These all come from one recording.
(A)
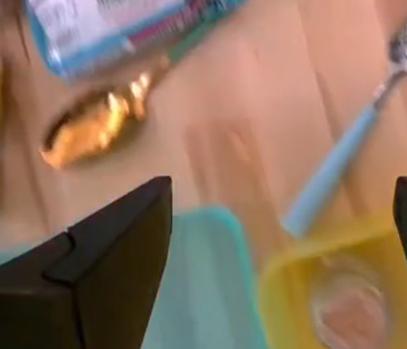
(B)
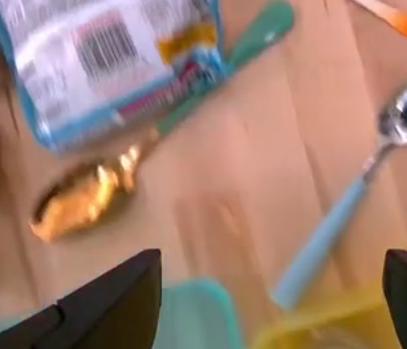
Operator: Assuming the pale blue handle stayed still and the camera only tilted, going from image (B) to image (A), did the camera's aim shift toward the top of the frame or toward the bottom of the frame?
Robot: toward the bottom of the frame
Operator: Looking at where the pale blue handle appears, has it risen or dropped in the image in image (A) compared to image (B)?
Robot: risen
